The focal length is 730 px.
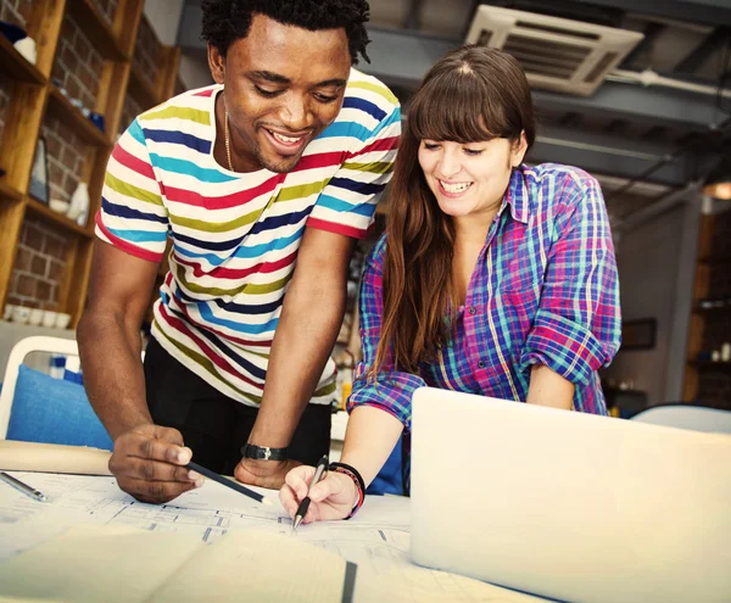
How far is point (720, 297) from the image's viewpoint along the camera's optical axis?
7.00 meters

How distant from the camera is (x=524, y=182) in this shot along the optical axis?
131cm

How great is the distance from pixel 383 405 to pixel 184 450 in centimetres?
42

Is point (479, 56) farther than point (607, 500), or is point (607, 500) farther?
point (479, 56)

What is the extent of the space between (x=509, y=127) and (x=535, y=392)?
448 millimetres

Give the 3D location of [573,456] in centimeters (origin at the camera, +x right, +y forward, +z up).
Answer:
(18, 63, -13)

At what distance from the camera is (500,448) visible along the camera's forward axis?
0.66 meters

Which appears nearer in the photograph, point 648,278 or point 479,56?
point 479,56

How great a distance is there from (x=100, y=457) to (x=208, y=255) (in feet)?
1.41

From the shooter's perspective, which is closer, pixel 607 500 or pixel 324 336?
pixel 607 500

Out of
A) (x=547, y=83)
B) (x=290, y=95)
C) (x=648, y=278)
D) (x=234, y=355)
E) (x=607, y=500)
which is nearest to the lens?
(x=607, y=500)

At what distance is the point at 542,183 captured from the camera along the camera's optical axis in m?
1.30

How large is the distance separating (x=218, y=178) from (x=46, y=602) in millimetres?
887

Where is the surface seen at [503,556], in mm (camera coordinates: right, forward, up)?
(130, 683, -239)

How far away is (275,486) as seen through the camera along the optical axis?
1.16 m

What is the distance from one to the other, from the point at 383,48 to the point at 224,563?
5.17 meters

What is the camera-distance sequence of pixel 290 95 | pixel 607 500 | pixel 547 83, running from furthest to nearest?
pixel 547 83
pixel 290 95
pixel 607 500

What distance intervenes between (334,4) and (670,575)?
0.92 metres

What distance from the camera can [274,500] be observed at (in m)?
1.02

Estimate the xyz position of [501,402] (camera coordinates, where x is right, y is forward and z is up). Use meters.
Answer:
(0.12, 0.66, -0.09)

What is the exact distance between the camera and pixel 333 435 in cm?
247

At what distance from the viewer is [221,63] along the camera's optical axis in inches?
48.7

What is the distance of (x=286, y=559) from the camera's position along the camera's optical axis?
659mm
